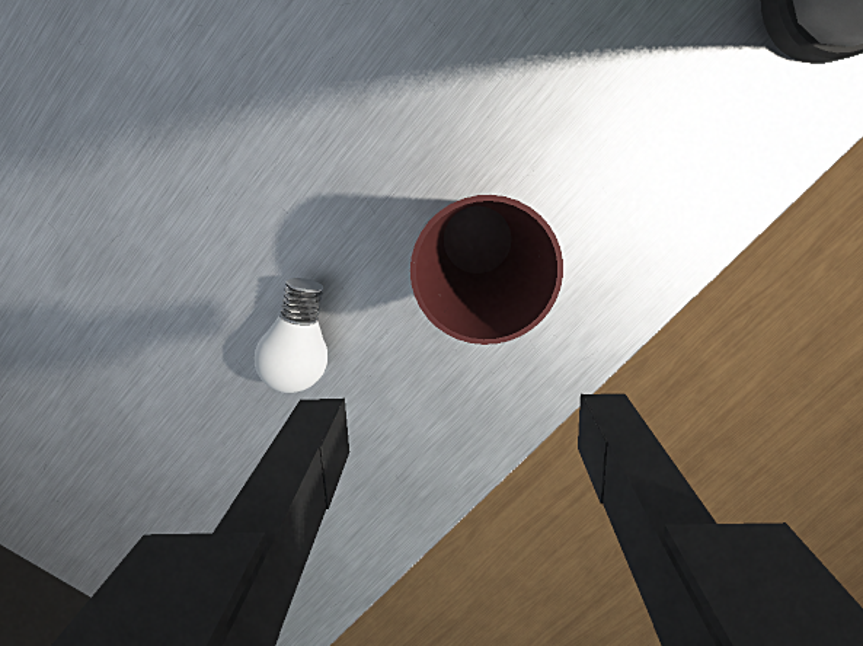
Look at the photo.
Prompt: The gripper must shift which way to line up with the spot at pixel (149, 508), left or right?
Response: Hmm, left.

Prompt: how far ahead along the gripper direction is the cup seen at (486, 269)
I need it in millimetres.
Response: Looks like 214 mm.

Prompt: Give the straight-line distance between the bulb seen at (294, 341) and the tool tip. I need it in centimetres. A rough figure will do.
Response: It's 21 cm.

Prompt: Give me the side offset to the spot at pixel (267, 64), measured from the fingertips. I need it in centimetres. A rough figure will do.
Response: 13 cm to the left, more or less.

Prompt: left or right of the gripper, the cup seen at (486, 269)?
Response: Right.

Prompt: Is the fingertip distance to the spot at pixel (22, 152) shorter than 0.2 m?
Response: no

